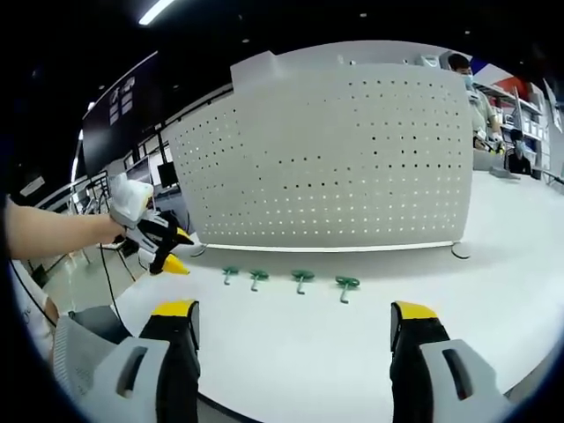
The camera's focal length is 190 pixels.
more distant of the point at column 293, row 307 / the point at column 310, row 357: The point at column 293, row 307.
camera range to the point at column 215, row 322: 10.4 inches.
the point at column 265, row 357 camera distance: 7.8 inches.
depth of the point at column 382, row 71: 8.6 inches.
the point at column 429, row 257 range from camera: 11.8 inches.
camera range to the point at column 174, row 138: 15.7 inches.
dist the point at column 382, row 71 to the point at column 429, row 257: 14.3 inches.
